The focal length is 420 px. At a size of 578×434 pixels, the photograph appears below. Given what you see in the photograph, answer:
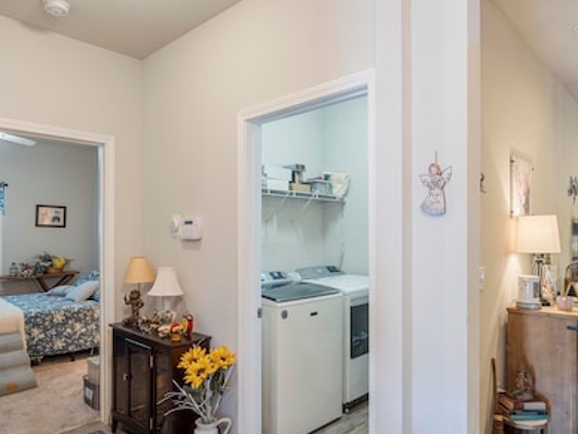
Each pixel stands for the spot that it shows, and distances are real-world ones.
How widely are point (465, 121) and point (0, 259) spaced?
6.39 meters

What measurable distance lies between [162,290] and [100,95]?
5.11ft

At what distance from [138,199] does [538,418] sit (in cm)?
301

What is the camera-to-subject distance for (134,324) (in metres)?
2.91

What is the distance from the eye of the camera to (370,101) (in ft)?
6.15

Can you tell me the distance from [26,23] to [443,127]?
2807 millimetres

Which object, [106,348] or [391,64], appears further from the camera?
[106,348]

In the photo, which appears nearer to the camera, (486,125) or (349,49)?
(349,49)

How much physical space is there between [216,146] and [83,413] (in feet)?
7.72

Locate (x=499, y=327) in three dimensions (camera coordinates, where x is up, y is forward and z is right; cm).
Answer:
(-66, 246, 126)

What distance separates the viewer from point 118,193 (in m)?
3.19

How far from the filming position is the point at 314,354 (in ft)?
9.44

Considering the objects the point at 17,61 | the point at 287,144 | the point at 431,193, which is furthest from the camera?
the point at 287,144

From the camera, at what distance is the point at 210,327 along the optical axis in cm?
267

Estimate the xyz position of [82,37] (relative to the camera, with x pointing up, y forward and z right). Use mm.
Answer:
(1264, 3029, -1462)

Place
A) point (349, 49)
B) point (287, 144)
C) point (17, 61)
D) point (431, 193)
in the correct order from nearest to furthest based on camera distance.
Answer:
point (431, 193), point (349, 49), point (17, 61), point (287, 144)

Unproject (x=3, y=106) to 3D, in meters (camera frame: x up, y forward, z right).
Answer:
(0.71, 2.74, -1.83)

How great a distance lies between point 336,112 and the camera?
4256 mm

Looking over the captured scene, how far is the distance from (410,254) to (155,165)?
2.19 metres

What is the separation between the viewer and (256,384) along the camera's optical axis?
2446 millimetres

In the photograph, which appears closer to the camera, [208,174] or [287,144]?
[208,174]

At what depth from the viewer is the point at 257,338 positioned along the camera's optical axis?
2.47 m

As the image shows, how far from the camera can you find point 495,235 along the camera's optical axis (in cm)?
246
